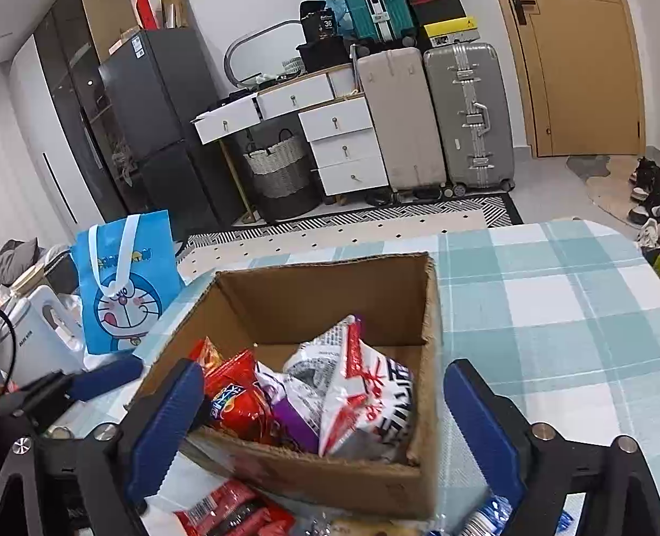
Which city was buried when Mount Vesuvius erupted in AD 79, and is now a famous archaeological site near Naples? Pompeii was buried by the eruption of Mount Vesuvius in AD 79.
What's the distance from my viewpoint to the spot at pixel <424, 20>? ~138.4 cm.
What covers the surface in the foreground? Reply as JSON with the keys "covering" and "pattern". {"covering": "tablecloth", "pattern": "blue-green and white checks"}
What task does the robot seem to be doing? It seems to be moving snack packets into or out of a cardboard box.
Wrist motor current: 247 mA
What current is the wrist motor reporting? 247 mA
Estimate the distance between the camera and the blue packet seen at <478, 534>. ~14.5 cm.
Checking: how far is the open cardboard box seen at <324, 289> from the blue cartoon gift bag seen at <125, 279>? ~49.7 cm.
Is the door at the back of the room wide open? No, it's closed.
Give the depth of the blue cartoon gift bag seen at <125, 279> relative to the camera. ~58.9 cm.
